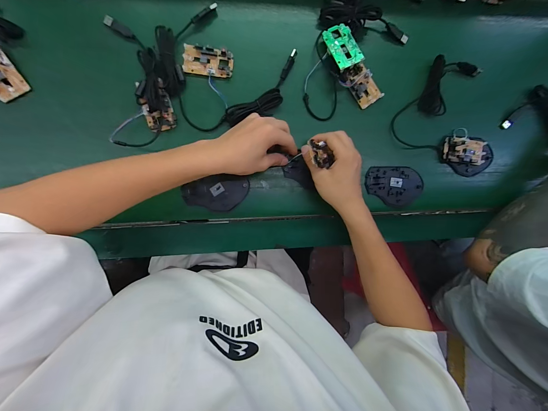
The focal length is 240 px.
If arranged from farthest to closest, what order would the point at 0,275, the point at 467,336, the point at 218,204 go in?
1. the point at 467,336
2. the point at 218,204
3. the point at 0,275

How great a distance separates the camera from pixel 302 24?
42.2 centimetres

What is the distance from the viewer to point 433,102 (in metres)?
0.45

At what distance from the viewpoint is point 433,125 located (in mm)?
464

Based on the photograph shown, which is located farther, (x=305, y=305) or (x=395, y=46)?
(x=395, y=46)

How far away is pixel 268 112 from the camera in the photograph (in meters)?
0.41

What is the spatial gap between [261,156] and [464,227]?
486mm

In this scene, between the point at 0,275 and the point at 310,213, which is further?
the point at 310,213

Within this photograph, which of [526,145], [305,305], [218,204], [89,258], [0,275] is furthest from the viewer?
[526,145]

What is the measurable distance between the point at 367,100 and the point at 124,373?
1.650 feet

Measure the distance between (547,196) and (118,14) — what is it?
823 mm

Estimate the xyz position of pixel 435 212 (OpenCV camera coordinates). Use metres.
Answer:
(0.320, 0.014, 0.469)

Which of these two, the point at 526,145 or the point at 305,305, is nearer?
the point at 305,305

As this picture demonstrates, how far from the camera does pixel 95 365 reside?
0.20 meters

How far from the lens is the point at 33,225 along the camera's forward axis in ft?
0.79

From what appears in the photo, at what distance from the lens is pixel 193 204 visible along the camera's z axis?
406 millimetres

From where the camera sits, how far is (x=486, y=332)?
21.43 inches

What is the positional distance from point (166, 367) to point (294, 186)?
30.6 cm

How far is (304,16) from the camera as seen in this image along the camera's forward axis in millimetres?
427

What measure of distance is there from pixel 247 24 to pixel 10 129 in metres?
0.42

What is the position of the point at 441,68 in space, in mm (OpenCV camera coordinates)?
(311, -255, 440)

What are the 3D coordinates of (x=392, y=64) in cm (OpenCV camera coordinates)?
(22.6, -26.9, 45.2)

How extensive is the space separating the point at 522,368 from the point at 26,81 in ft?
3.46
